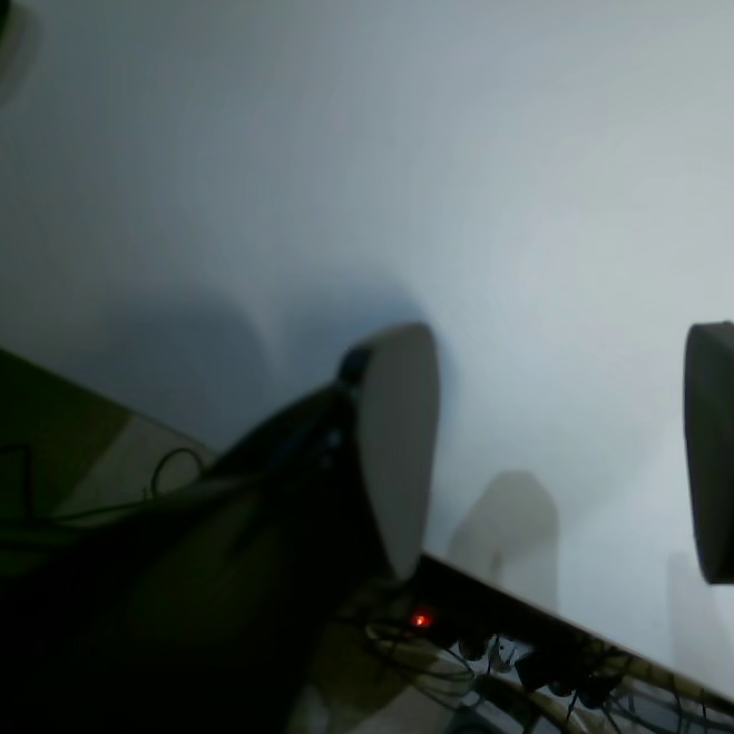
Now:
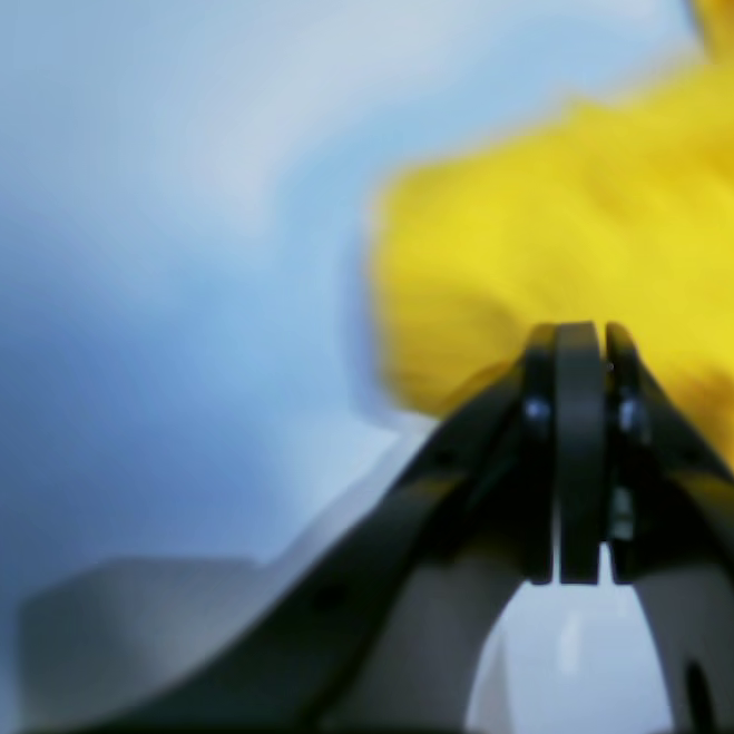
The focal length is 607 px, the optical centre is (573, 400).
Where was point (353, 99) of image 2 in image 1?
out of view
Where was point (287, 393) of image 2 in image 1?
out of view
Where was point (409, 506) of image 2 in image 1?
on the gripper
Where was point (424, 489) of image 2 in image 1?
on the gripper
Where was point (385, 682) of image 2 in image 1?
on the gripper
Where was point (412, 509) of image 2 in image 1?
on the gripper
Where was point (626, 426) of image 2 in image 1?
on the gripper
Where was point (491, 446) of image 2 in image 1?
on the gripper
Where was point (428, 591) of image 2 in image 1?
on the gripper
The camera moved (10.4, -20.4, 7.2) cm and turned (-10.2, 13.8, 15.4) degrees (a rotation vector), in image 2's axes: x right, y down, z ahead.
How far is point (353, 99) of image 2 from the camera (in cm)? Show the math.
In image 1: out of view, so can't triangulate
Depth by eye ≈ 16.5 cm
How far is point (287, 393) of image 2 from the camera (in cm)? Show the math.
In image 1: out of view, so can't triangulate
Depth by eye ≈ 15.6 cm
